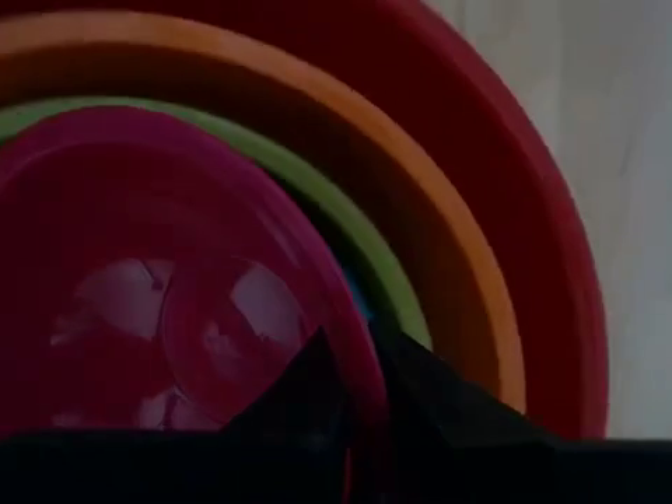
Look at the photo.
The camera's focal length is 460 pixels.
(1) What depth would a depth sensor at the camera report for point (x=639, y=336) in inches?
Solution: About 9.9 in.
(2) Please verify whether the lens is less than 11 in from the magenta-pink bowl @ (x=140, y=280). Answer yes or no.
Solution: Yes.
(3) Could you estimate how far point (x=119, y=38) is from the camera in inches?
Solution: About 4.1 in.
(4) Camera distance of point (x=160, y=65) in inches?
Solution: About 4.4 in.
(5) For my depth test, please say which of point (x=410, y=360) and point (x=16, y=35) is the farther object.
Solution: Point (x=16, y=35).
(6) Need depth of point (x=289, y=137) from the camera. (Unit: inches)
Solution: About 5.1 in.
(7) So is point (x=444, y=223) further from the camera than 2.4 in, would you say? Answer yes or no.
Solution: Yes.
